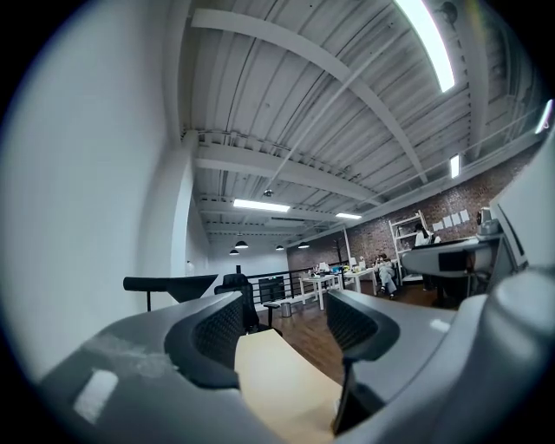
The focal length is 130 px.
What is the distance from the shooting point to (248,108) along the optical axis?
124.3 cm

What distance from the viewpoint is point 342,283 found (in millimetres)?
3006

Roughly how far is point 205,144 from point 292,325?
3373mm

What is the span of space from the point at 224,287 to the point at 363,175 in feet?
11.55

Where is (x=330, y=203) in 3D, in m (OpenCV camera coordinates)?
(1.632, -0.785, 4.137)

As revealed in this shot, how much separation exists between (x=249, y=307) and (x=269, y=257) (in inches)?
138.40

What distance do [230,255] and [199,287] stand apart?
4.58 m

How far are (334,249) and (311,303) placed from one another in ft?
7.79

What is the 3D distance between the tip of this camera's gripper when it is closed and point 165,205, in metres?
1.42

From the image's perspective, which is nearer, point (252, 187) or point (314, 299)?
point (252, 187)

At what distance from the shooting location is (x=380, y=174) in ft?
8.69

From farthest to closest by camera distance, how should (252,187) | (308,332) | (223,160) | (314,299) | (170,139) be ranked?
(314,299) > (252,187) > (308,332) > (223,160) > (170,139)

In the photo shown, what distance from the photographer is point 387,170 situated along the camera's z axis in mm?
2481

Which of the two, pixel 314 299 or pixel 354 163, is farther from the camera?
pixel 314 299

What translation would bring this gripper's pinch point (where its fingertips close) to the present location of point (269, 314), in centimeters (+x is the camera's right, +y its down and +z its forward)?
(-14.8, 97.1, 126.9)

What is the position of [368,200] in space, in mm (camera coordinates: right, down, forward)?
(2462, -745, 3264)

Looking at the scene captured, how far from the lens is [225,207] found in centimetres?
335.3

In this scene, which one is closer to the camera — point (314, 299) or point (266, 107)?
point (266, 107)

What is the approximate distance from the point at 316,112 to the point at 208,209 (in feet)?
10.28

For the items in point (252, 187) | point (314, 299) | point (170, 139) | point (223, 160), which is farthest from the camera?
point (314, 299)

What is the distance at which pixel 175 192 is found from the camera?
106.8 centimetres

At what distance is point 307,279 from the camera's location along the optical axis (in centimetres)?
317.8

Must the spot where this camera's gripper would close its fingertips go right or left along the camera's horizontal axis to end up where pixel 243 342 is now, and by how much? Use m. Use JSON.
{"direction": "left", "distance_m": 0.239}

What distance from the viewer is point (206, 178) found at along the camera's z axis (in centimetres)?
237.9

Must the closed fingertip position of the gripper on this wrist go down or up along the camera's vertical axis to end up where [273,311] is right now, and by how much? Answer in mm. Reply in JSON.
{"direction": "down", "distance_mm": 2112}

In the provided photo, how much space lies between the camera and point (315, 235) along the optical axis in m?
5.23

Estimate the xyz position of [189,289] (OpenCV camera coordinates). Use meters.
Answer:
(-0.270, 0.183, 0.321)
